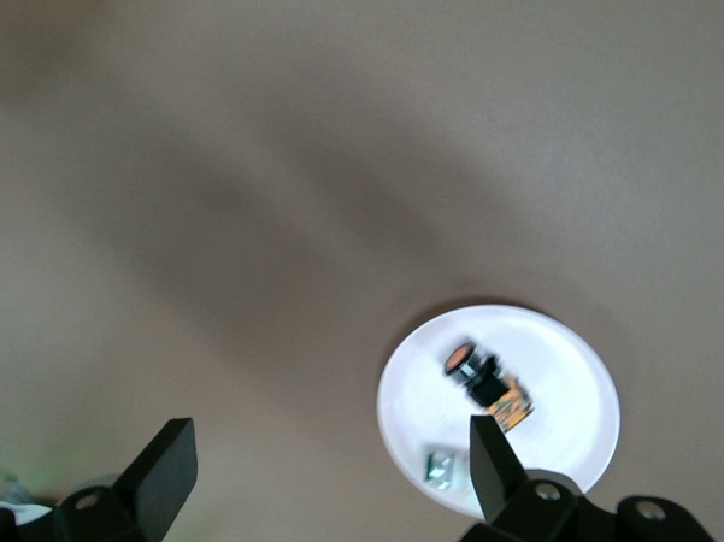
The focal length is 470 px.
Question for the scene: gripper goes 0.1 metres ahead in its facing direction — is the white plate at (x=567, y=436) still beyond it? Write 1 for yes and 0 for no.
1
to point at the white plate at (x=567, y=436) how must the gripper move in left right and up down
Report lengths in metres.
0.177 metres to the right and 0.109 metres down should do it.
